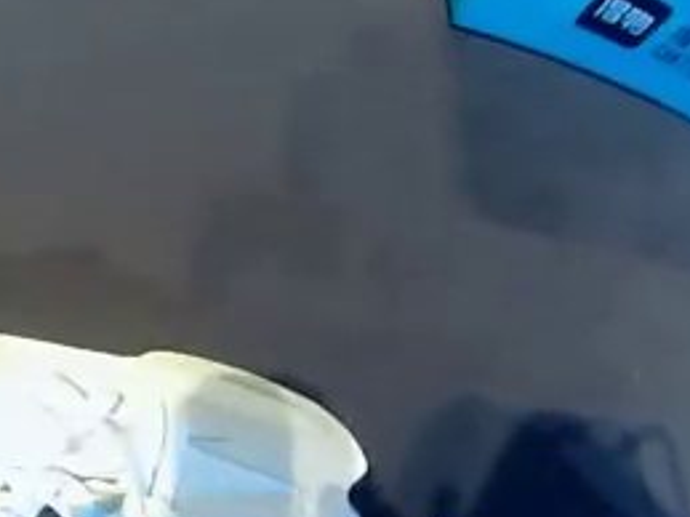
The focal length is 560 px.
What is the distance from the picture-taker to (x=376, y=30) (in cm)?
35.2

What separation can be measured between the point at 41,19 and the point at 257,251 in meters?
0.211

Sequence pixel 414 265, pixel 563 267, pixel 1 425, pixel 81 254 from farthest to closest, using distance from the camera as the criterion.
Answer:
pixel 563 267 → pixel 414 265 → pixel 81 254 → pixel 1 425

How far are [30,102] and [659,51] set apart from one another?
0.427 m

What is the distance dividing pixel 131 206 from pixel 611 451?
32.0 cm

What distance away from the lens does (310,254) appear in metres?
0.296

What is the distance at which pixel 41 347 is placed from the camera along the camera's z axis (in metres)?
0.167

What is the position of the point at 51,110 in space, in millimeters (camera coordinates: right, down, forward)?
(-163, -91, 284)

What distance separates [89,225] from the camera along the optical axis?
0.272m

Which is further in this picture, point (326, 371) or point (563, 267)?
point (563, 267)

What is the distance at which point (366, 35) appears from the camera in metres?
0.349

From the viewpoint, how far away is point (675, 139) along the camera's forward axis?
0.405 m

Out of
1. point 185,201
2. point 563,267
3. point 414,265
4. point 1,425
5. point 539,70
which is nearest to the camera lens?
point 1,425

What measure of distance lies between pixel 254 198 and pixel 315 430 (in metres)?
0.135

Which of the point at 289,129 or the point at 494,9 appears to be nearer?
the point at 289,129

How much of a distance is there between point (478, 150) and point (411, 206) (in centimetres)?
6.5

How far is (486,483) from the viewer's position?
286 mm

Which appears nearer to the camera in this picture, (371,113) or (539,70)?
(371,113)

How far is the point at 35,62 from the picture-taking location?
0.955 feet

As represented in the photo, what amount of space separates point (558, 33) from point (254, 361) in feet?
1.000

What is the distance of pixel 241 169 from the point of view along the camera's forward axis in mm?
301

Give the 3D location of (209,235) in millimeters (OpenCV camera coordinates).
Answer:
(-70, -12, 286)

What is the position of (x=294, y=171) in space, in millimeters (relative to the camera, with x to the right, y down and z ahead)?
(-27, -48, 308)
